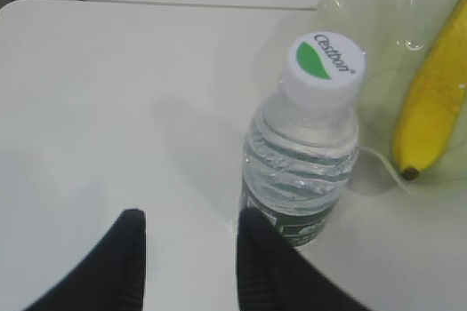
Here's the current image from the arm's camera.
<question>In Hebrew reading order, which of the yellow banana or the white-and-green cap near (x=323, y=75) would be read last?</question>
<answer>the white-and-green cap</answer>
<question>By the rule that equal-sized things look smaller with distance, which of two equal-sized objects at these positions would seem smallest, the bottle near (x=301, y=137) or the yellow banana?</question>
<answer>the yellow banana</answer>
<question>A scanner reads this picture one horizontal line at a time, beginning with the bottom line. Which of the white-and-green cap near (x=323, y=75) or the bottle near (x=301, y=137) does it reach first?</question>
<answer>the bottle</answer>
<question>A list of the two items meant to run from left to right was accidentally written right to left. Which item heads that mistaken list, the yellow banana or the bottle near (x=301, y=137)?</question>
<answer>the yellow banana</answer>
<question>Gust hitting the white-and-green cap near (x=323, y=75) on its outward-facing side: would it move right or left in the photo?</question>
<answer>left</answer>
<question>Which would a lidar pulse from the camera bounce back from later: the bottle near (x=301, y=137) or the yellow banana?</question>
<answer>the yellow banana</answer>
